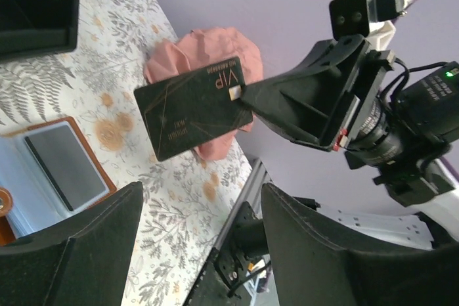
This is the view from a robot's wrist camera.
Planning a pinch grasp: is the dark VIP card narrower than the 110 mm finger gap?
yes
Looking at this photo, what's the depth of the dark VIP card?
around 205 mm
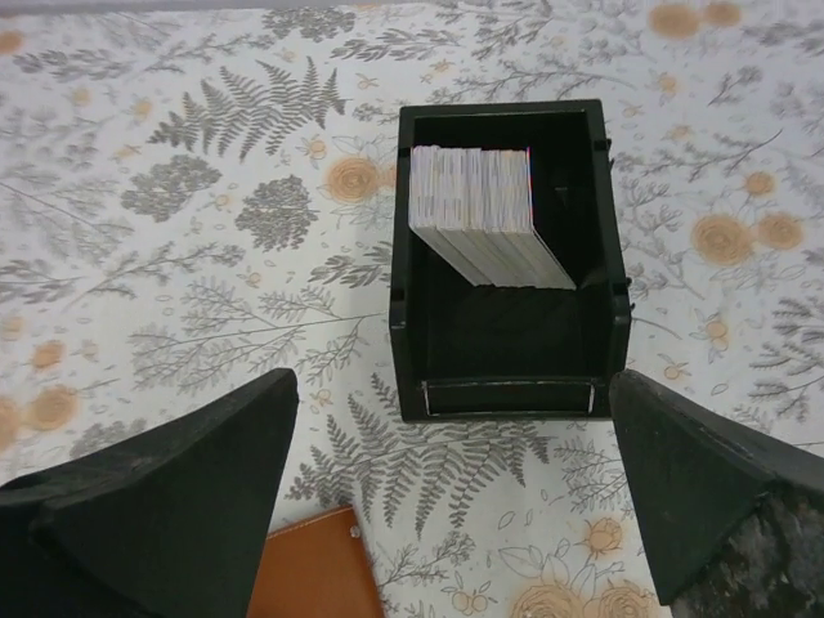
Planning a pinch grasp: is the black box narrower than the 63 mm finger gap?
no
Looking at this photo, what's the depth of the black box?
around 352 mm
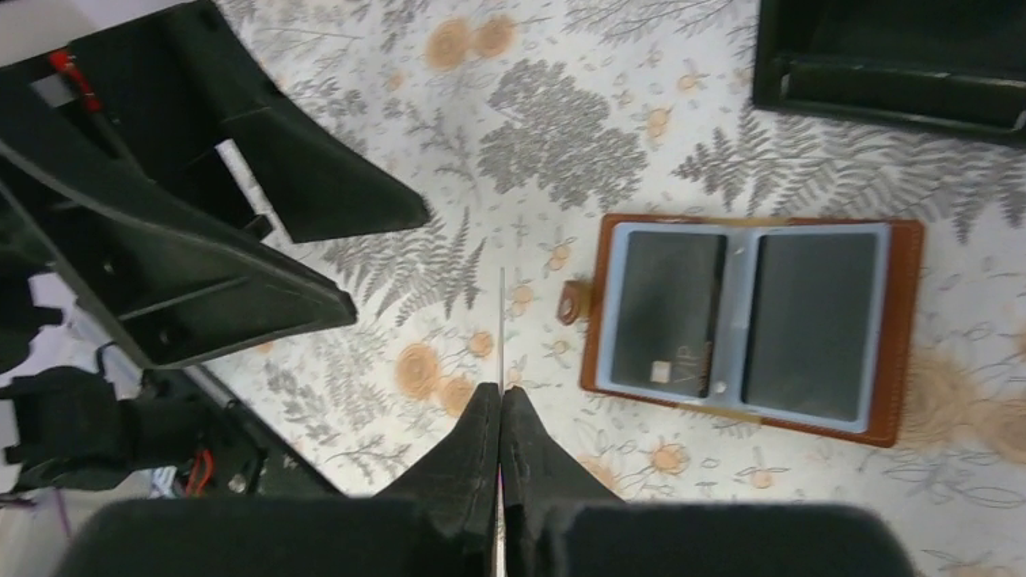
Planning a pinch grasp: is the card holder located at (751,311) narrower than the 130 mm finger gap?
yes
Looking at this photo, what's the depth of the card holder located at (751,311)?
around 294 mm
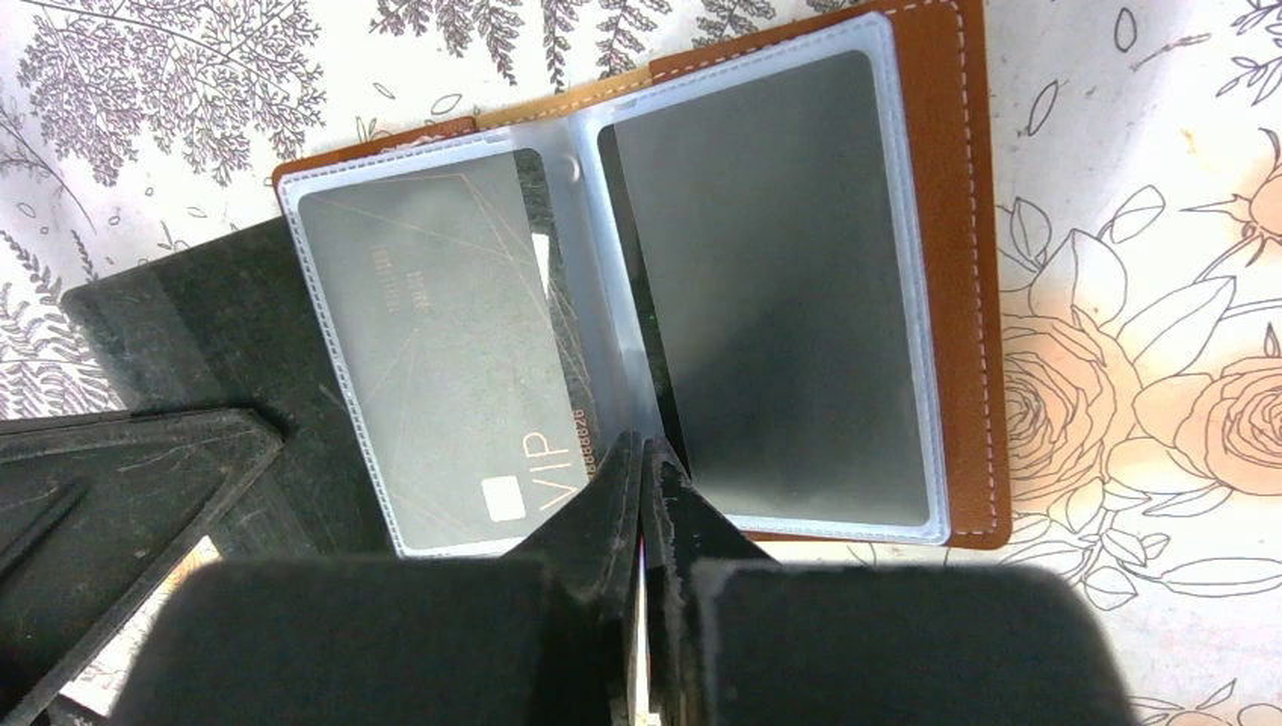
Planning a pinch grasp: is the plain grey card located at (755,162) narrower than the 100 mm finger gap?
yes
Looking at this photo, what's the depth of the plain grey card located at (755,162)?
around 118 mm
